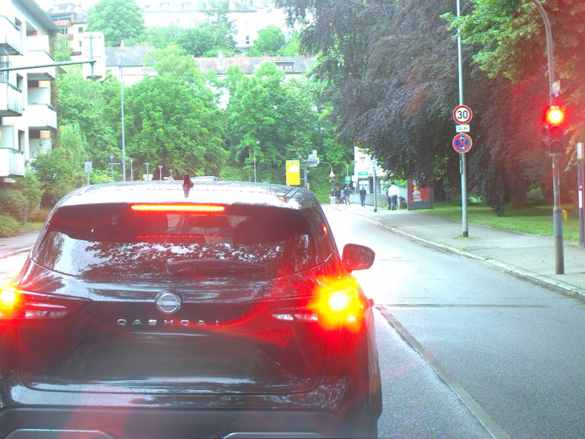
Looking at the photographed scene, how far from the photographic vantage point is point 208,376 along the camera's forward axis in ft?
16.8

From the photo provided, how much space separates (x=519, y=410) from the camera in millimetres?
9200

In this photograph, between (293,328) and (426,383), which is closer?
(293,328)

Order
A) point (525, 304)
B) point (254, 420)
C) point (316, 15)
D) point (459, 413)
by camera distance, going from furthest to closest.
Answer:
1. point (316, 15)
2. point (525, 304)
3. point (459, 413)
4. point (254, 420)

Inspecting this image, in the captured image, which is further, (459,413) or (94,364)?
(459,413)

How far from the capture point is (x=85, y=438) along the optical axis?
5116 millimetres

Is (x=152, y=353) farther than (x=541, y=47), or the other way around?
(x=541, y=47)

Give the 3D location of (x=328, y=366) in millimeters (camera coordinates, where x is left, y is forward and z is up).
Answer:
(-149, 5205, -605)

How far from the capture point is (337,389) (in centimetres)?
521

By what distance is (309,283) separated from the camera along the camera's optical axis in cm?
520

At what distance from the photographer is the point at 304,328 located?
5.18 metres

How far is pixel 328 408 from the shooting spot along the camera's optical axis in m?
5.14

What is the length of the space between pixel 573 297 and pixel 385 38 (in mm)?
38592

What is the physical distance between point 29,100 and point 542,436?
49405 millimetres

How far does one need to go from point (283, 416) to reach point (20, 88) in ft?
164

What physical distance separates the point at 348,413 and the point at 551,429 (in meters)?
3.61

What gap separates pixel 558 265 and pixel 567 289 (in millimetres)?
5042

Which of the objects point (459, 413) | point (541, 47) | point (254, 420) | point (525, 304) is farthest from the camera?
point (541, 47)

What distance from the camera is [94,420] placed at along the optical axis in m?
5.06

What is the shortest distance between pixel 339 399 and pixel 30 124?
191 feet

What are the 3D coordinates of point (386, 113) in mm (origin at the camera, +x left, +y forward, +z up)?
(-4217, 56024, 4683)

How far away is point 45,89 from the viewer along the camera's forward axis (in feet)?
222

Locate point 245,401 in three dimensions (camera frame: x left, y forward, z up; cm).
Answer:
(19, 508, -73)
